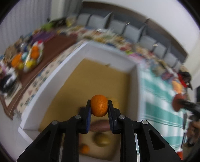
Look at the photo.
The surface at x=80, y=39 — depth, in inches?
The estimated depth of the surface at x=80, y=39 from the camera is 33.2 in.
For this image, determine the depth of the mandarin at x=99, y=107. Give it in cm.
Seen from the camera, the mandarin at x=99, y=107 lies at a depth of 9.6 cm.
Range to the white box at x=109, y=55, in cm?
Relative to the camera, the white box at x=109, y=55 sits at a depth of 38.2 cm.
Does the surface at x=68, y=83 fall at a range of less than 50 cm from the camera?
yes
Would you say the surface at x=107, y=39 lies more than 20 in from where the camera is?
yes
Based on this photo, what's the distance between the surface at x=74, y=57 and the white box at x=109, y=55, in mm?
Straight-line distance, the surface at x=74, y=57 to the white box at x=109, y=55: 183 mm.
